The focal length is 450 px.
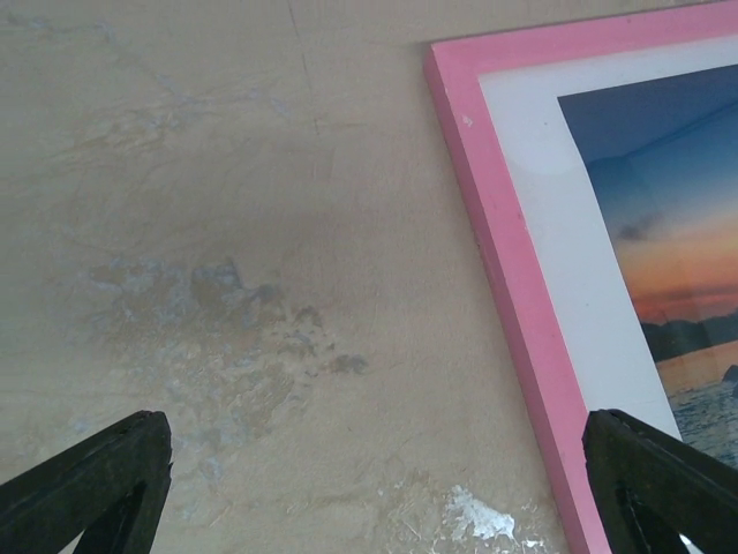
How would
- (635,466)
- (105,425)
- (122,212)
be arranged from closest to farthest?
(635,466)
(105,425)
(122,212)

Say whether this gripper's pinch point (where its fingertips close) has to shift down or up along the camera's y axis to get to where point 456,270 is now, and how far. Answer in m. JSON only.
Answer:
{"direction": "up", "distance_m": 0.038}

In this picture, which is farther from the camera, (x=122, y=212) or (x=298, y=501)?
(x=122, y=212)

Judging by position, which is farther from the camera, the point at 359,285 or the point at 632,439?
the point at 359,285

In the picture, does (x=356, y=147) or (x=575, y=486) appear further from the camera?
(x=356, y=147)

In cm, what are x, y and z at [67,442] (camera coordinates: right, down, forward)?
(-14.0, 7.6, 20.6)

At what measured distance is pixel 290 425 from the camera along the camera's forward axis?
8.57 inches

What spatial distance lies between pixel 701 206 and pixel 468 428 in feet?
0.610

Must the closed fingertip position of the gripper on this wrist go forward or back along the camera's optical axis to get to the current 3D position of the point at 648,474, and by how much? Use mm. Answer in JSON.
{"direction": "back", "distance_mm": 23}

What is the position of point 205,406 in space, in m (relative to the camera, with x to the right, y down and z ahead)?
(-0.079, 0.062, 0.215)

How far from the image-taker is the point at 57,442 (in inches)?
8.08

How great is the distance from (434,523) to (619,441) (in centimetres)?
16.2

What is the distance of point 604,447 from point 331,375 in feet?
0.505

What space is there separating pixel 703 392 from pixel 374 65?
0.838 feet

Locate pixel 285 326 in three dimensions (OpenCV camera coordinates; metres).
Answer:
(-0.043, 0.024, 0.228)

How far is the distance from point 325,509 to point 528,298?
14.3 cm

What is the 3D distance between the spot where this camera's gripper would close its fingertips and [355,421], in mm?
131

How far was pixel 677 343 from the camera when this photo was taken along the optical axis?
0.236m

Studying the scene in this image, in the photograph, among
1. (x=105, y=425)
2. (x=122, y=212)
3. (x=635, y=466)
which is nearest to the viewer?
(x=635, y=466)

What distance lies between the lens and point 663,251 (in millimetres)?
247

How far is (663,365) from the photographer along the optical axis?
233 mm

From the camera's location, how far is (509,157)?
25.1cm

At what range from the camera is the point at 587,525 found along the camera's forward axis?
0.210 m

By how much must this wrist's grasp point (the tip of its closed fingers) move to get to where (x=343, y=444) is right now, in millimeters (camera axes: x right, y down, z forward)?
(-15, 47, 123)

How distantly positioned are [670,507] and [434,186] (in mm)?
205

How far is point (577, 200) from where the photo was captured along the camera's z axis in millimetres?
249

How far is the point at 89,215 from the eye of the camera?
0.752 ft
